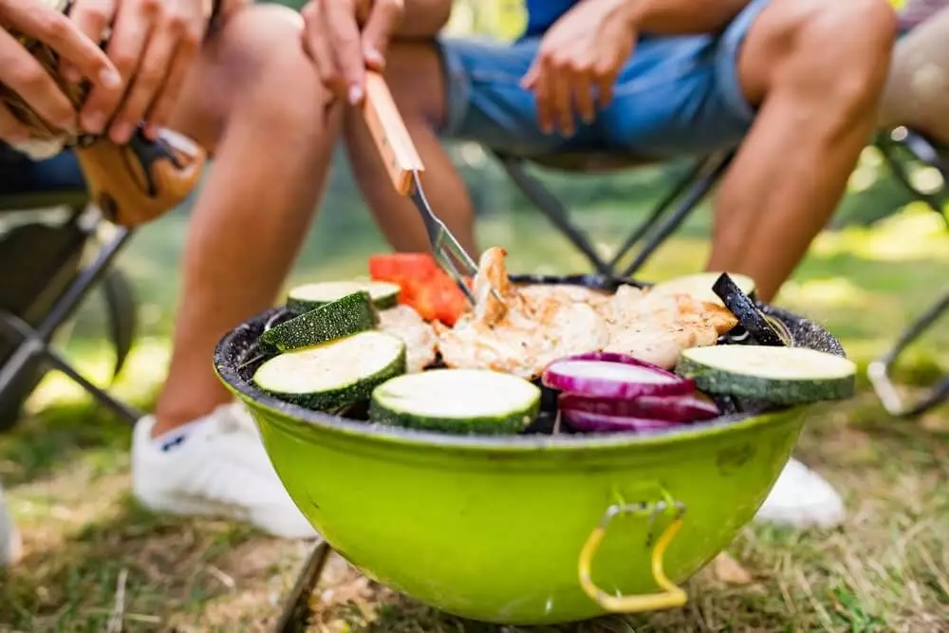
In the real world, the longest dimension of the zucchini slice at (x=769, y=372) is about 8.6 cm.
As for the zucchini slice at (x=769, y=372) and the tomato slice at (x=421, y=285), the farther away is the tomato slice.
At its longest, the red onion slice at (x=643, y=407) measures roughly 7.9 cm.
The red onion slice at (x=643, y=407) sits 58.6 cm from the camera.
